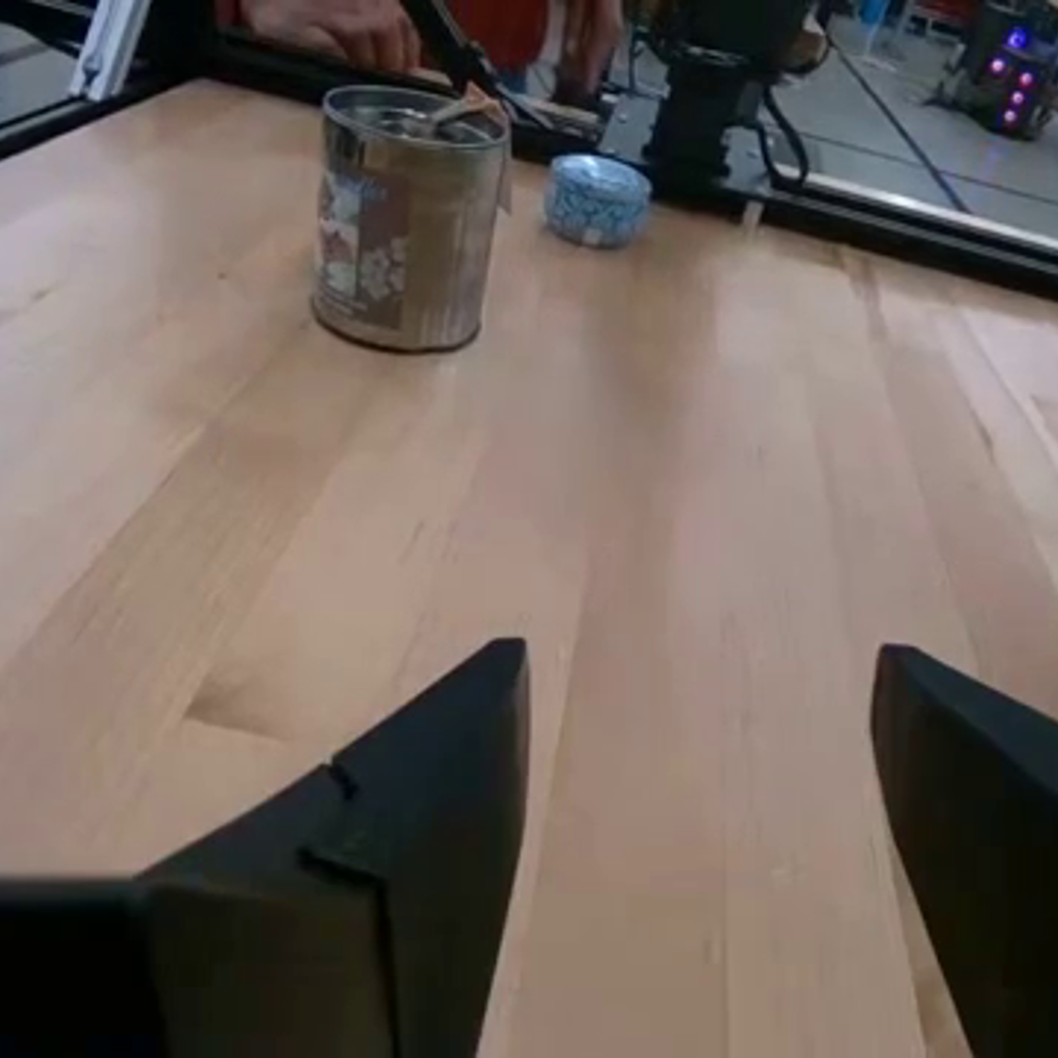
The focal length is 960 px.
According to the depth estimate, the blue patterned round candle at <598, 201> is 553 mm from the camera.
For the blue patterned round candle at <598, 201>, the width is 59 mm.
